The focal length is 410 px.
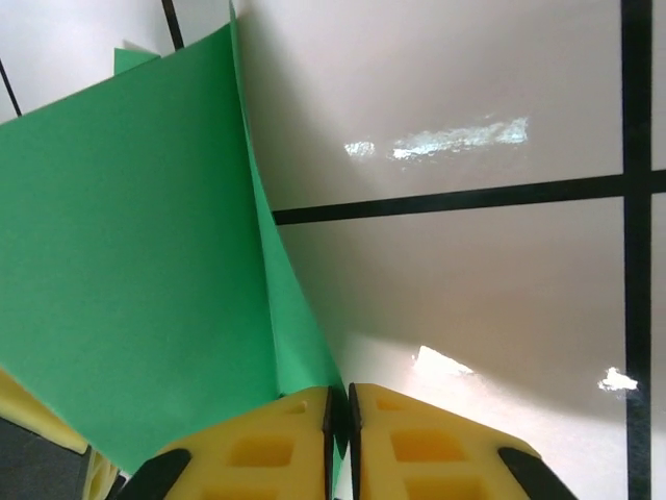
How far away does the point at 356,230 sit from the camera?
0.10 metres

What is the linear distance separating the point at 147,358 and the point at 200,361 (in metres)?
0.01

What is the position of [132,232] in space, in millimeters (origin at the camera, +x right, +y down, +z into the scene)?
(-41, -4, 84)

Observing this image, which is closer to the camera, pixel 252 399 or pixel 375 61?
pixel 375 61

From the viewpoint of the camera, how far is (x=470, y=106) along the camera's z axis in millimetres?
79

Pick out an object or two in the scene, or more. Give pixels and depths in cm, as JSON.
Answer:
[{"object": "green paper", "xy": [126, 239], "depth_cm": 8.3}]

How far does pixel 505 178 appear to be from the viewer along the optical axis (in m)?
0.08

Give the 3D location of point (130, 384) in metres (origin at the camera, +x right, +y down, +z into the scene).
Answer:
(-0.046, 0.030, 0.092)

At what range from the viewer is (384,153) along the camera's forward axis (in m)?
0.09

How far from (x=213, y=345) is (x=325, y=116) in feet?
0.20

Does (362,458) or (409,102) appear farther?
(409,102)

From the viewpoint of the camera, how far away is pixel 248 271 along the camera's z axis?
0.11m

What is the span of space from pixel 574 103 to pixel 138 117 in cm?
8.1

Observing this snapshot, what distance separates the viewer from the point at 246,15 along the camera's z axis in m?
0.10

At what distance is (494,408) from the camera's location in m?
0.10

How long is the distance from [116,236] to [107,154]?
0.052ft

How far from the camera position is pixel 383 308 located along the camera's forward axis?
105mm

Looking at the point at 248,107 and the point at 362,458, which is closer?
the point at 362,458
